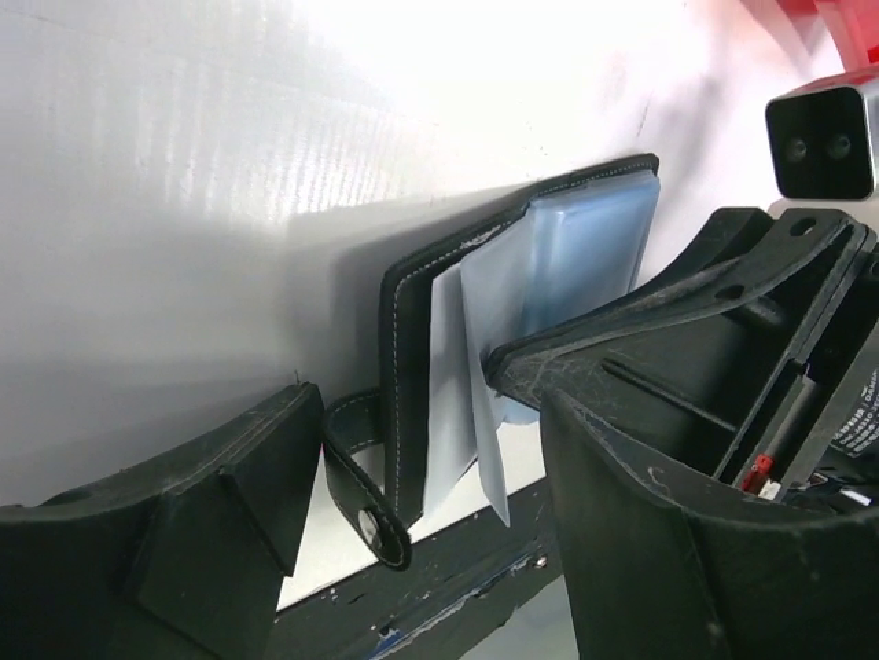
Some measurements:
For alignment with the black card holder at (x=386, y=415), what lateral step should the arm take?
10 mm to the left, more or less.
